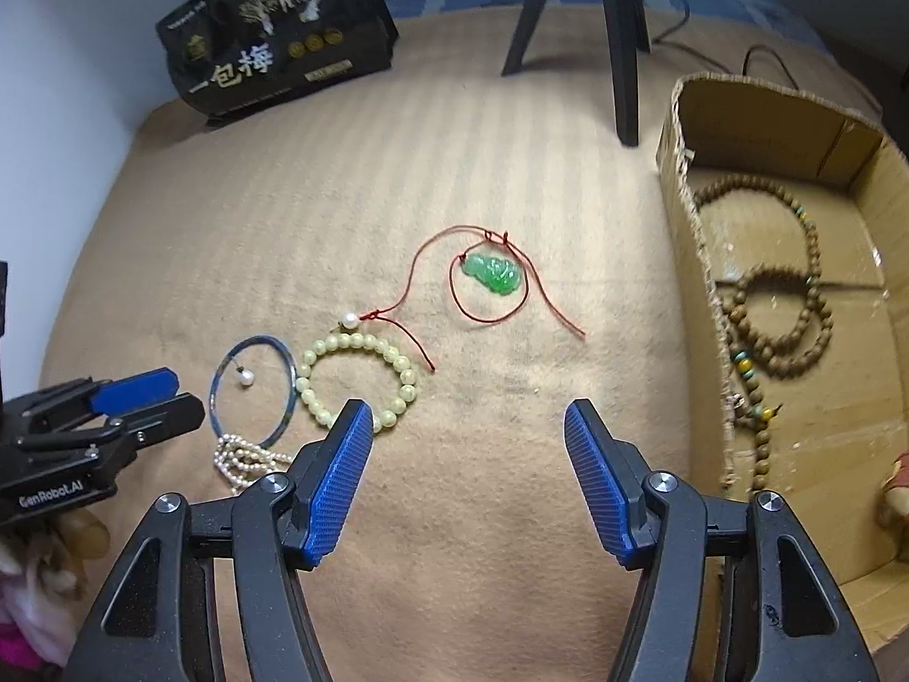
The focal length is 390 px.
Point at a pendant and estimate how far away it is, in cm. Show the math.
Pixel: (493, 273)
Endpoints: (463, 255), (519, 287)
Span in pixels = √((519 − 463)² + (287 − 255)²) = 64 px
Real span ≈ 3.4 cm
Distance from the camera = focal length × real span / span in pixels = 390 × 3.4 / 64 = 20.7 cm
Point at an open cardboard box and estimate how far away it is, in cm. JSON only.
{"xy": [685, 189], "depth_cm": 12.1}
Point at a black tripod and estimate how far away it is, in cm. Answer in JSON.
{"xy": [622, 12], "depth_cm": 16.6}
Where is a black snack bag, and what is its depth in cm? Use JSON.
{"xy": [275, 44], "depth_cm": 26.8}
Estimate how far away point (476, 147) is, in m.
0.24
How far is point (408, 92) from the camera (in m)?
0.28
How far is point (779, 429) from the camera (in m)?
0.13
